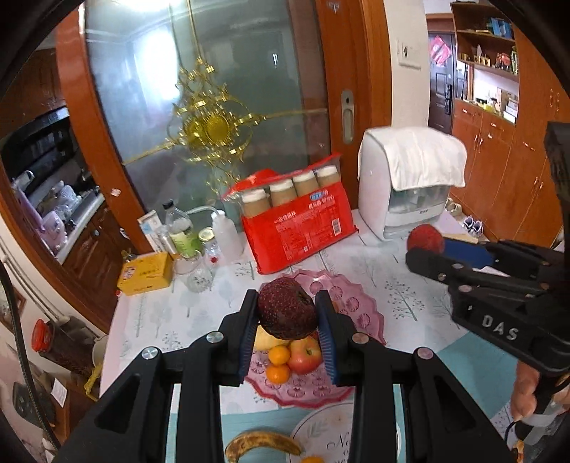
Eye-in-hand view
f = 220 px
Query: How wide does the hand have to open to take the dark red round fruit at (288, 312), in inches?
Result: 1.1
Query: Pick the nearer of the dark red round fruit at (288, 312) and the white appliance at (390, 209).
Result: dark red round fruit
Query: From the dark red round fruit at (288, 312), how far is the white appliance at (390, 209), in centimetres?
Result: 48.3
